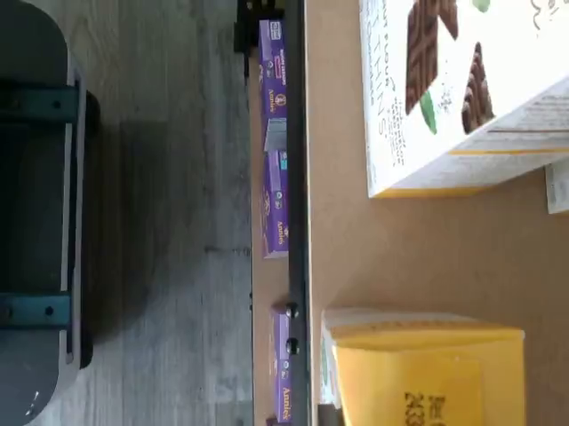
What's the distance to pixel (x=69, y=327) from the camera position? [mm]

625

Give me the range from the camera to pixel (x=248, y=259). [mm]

1006

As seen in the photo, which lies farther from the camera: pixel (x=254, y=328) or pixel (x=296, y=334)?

pixel (x=254, y=328)

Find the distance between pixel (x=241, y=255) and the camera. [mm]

1005

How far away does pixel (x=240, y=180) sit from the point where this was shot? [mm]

1024

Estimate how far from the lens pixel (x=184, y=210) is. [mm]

1004

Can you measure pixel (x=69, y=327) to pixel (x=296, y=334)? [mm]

412

